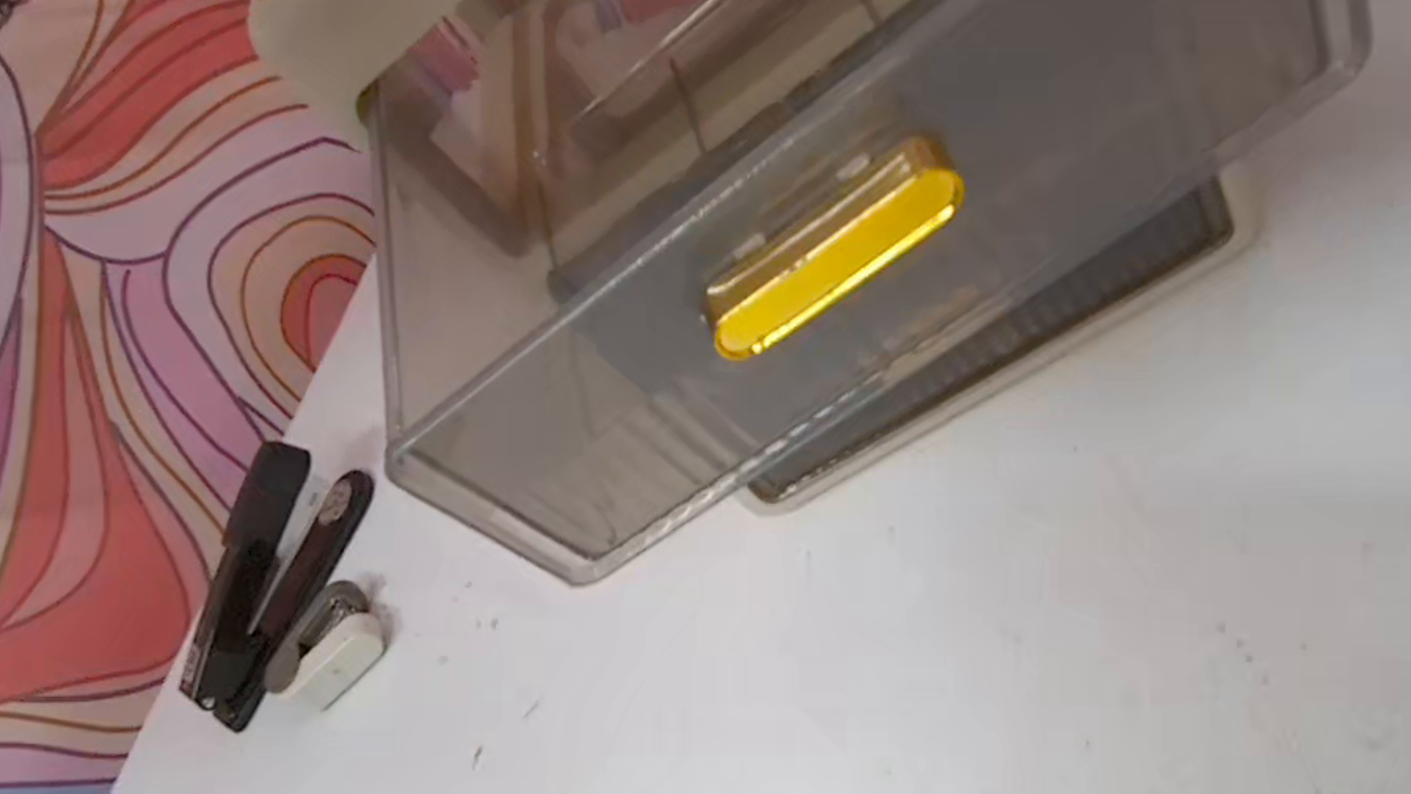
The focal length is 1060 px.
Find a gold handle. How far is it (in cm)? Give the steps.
Position in the image: (909, 195)
Edges: (715, 334), (947, 166)
Size in pixels = √((947 - 715)² + (334 - 166)²) = 286 px
Real size ≈ 5.2 cm
Distance = focal length · real size / size in pixels = 1060 · 5.2 / 286 = 19.3 cm
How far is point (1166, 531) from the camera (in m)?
0.347
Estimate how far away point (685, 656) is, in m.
0.446
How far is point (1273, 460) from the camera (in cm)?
33.7
